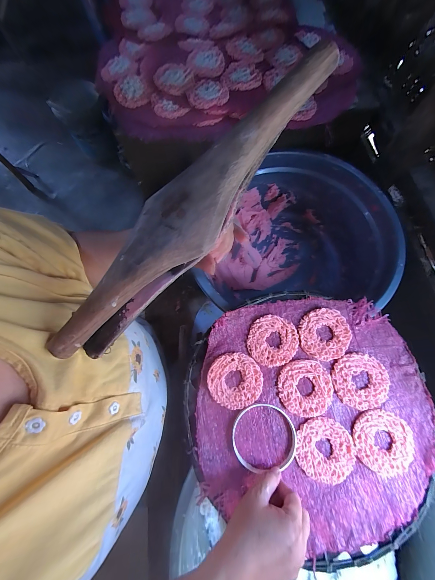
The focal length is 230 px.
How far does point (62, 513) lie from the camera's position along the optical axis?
183 millimetres

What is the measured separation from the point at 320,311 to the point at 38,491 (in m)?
0.381

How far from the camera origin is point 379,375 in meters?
0.344

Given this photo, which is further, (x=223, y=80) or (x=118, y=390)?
(x=223, y=80)

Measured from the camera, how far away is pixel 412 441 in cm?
31.8

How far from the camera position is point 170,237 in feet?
0.579

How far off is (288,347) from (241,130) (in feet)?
0.972

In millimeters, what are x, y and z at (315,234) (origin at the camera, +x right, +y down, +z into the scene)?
(268, -152, 623)

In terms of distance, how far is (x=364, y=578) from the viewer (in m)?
0.350

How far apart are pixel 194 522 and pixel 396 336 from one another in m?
0.422

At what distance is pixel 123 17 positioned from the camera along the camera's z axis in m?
0.530

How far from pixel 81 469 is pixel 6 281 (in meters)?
0.178

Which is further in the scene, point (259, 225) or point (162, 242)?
point (259, 225)

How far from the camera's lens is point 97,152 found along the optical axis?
4.940 feet

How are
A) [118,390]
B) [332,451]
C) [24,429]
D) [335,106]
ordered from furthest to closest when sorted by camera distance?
[335,106] > [332,451] > [118,390] > [24,429]

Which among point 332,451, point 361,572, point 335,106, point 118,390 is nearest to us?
point 118,390

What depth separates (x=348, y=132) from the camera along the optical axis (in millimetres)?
466

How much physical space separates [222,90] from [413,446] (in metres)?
0.660

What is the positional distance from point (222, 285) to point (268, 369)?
28.0 cm

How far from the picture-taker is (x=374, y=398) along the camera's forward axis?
0.337m

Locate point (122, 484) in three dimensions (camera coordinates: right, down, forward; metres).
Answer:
(-0.098, 0.201, 0.234)

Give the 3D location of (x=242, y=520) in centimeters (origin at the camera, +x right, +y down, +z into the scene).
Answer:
(2.7, 24.4, 24.0)

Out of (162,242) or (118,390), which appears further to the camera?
(118,390)
